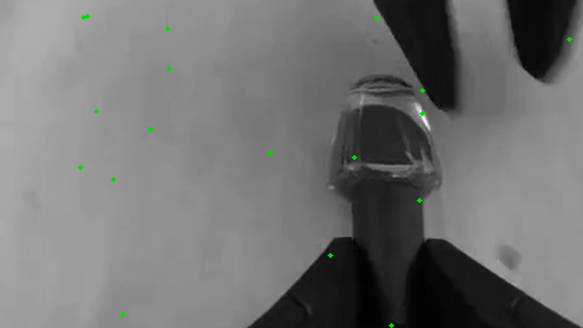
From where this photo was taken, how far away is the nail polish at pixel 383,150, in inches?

3.8 in.

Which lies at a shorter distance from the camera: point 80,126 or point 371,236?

Point 371,236.

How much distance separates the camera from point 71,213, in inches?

4.2 in.

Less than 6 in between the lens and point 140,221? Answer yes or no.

Yes.

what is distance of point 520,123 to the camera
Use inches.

4.8 in.

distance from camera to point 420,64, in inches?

4.4 in.

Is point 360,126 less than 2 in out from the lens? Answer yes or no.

No.

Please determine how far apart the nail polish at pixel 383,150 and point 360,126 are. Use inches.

0.3 in.

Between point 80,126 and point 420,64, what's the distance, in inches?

3.3 in.

